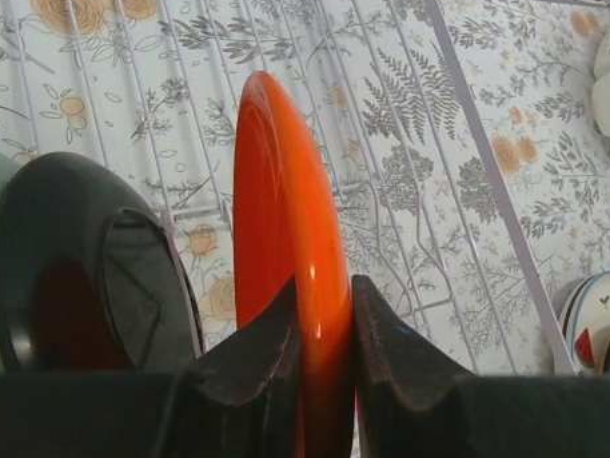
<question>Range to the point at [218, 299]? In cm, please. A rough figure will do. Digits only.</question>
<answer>32</answer>
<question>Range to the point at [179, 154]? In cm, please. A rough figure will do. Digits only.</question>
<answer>33</answer>
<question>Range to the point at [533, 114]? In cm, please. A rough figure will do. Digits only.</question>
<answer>54</answer>
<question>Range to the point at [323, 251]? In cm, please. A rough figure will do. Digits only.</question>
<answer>11</answer>
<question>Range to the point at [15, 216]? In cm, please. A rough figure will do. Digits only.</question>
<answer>18</answer>
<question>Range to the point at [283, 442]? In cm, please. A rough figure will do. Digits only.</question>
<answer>7</answer>
